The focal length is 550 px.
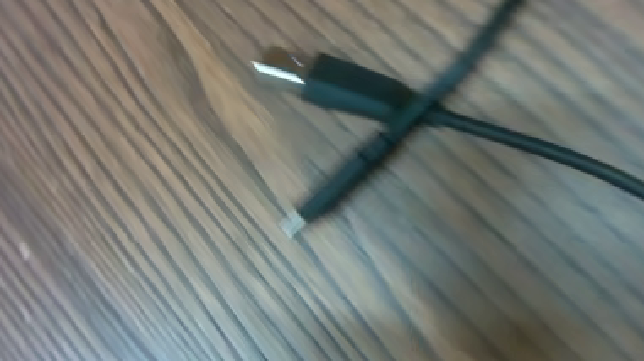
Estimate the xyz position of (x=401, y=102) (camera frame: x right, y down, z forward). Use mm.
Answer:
(22, -21, 150)

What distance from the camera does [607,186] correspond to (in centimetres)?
13.5

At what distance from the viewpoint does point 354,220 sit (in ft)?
0.501

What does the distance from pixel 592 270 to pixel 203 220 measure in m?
0.109

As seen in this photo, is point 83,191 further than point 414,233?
Yes

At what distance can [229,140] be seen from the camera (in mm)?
164

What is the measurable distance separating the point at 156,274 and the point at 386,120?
3.19 inches

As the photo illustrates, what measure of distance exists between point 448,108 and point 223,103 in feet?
0.211

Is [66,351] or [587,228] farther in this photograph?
[66,351]

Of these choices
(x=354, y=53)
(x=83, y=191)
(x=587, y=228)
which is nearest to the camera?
(x=587, y=228)

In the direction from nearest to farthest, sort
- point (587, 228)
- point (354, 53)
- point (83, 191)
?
1. point (587, 228)
2. point (354, 53)
3. point (83, 191)

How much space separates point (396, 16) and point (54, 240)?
122 millimetres

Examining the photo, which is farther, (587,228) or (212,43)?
(212,43)

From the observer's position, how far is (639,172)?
13.3 cm

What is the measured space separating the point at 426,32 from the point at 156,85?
3.15 inches

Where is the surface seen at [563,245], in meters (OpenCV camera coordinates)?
(0.064, 0.017, 0.137)

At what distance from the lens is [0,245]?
18.3cm

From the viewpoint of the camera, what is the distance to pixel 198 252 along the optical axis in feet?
0.540

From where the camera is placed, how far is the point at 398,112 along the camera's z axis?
0.493ft

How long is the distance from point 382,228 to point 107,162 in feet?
0.279

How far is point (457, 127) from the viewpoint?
146 millimetres

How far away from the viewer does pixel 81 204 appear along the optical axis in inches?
6.92

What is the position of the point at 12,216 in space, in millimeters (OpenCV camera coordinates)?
(-93, 12, 182)
